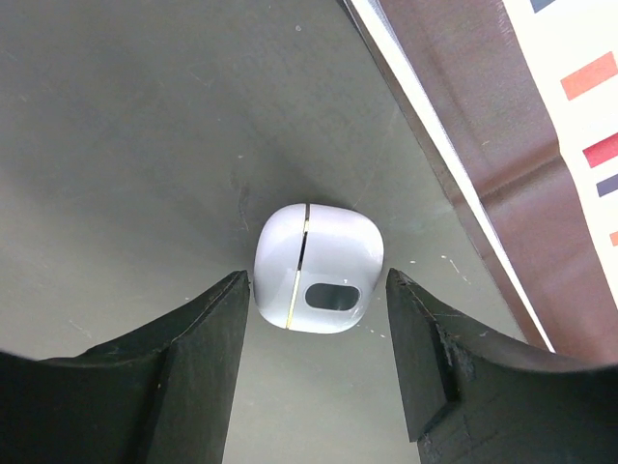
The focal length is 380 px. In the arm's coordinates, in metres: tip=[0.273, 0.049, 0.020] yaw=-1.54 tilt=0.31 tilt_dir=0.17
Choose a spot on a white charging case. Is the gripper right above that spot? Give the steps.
White charging case: pixel (321, 253)
Spot straight below the gripper: (316, 281)
Error right in the image ~ 0.003 m
Error up in the image ~ 0.023 m
Image right, in the arm's axes = (cos(yaw), sin(yaw)) = (cos(-1.54), sin(-1.54)) = (0.031, -1.000)
Image up, in the arm's axes = (-sin(yaw), cos(yaw)) = (1.000, 0.031)
Move = error right * image right + error up * image up = 0.003 * (0.031, -1.000) + 0.023 * (1.000, 0.031) = (0.023, -0.002) m
Goal = tip + move = (0.273, 0.049) + (0.023, -0.002) = (0.296, 0.047) m
Length of the move = sqrt(0.023**2 + (-0.002)**2) = 0.023 m
Lined up (within 0.02 m)? 0.023 >= 0.02, so no
